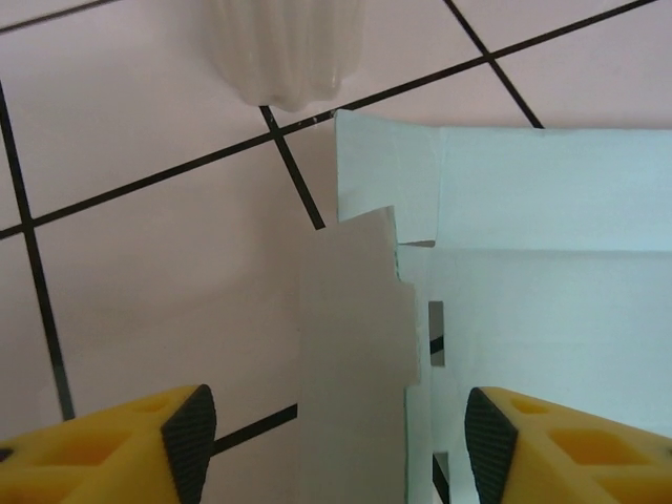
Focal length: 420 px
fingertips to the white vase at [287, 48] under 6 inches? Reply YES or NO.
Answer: YES.
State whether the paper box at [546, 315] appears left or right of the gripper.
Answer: I'd say right.
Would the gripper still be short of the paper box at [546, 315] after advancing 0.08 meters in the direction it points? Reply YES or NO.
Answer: NO.
